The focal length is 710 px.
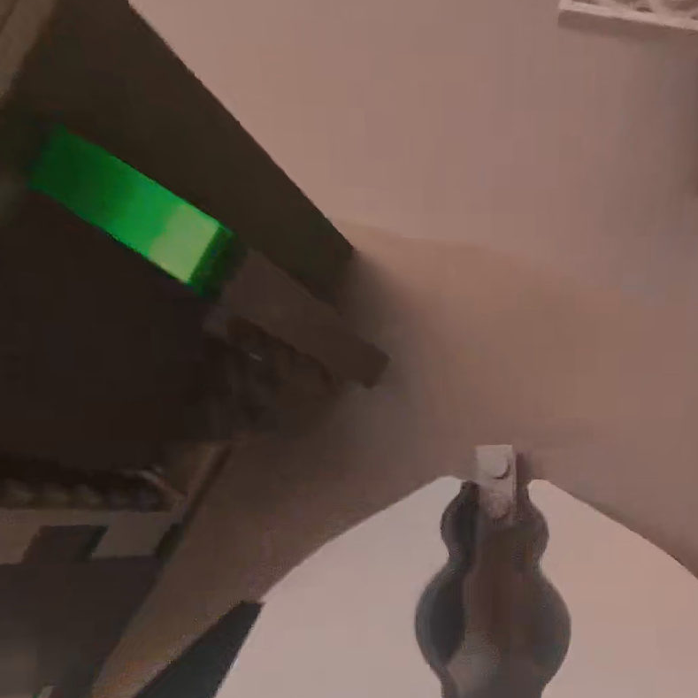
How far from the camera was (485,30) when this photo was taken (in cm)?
16.9

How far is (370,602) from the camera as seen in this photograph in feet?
0.297

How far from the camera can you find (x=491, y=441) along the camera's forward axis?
148 mm

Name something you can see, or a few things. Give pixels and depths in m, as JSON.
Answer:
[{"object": "small grey brick", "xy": [495, 471], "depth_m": 0.138}, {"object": "dark brick building", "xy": [39, 352], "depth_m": 0.121}]

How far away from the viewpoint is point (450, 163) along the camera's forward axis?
0.542 ft

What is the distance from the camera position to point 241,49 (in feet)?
0.618

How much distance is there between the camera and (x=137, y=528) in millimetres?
152

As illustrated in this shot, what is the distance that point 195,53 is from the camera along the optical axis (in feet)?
0.631

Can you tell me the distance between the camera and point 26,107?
9.9cm
